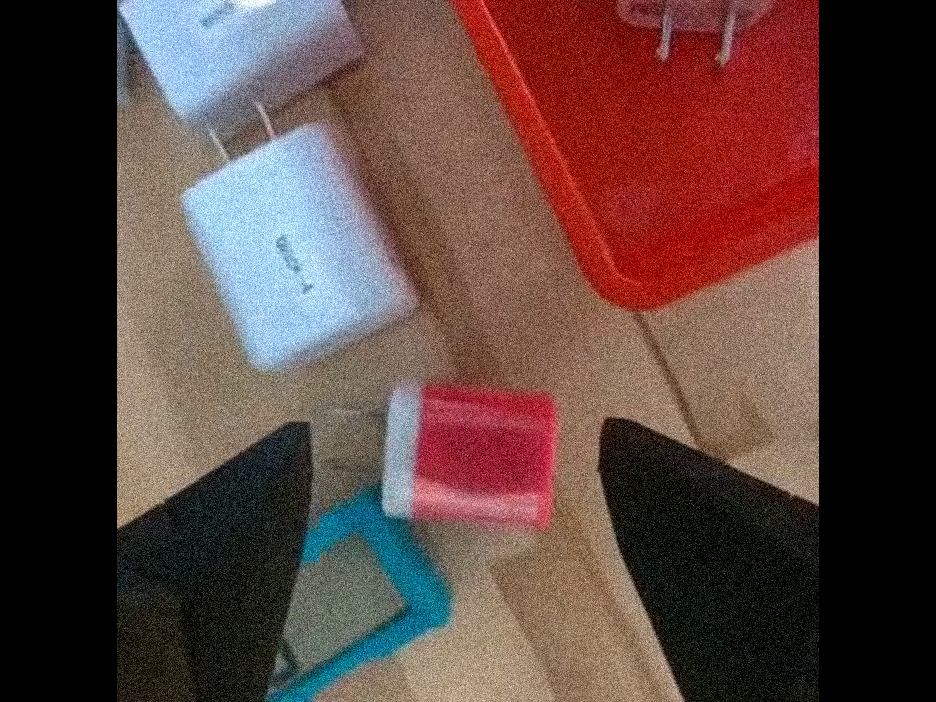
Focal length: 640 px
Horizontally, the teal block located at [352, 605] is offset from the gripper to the left.
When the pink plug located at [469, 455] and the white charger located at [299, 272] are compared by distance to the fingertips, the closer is the pink plug.
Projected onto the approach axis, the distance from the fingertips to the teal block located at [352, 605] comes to 0.022 metres.
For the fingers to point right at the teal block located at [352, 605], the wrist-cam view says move down.
